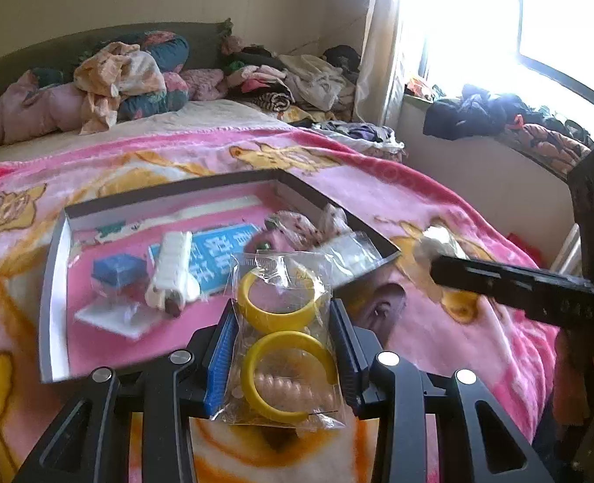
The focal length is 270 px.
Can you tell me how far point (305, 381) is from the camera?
93mm

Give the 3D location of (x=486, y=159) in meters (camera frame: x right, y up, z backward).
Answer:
(1.101, 0.468, -1.217)

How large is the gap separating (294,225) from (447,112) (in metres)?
1.654

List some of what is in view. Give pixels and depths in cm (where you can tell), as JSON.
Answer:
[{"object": "brown hair clip", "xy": [384, 301], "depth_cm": 21.2}, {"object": "dark open box", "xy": [49, 279]}, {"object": "white clip", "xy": [172, 266], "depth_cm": 18.1}, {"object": "blue card", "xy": [218, 253], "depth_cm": 25.7}]

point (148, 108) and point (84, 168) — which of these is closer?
point (84, 168)

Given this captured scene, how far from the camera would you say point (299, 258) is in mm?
131

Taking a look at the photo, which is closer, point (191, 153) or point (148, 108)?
point (191, 153)

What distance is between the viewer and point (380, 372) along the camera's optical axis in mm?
73

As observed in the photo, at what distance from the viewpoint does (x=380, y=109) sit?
162.8 cm

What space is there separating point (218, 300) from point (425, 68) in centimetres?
267.4

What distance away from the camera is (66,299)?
169 mm

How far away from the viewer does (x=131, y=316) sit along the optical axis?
163mm

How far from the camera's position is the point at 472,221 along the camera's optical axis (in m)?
0.426

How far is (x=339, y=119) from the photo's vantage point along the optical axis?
1.717 m

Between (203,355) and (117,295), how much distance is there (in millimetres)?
140

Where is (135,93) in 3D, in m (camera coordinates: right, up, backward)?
(-0.651, 0.610, -0.833)

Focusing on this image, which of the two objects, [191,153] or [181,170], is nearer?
[181,170]

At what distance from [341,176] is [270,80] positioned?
4.212ft
